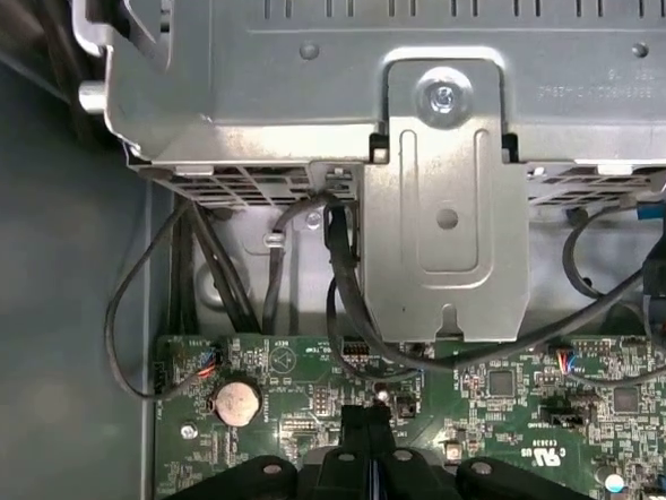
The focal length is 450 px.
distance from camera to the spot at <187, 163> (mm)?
136

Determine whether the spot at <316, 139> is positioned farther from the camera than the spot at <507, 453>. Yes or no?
no

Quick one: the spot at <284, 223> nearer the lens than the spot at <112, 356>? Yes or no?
no

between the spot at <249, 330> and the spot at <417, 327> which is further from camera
spot at <249, 330>

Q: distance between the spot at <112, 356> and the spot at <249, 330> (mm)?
66

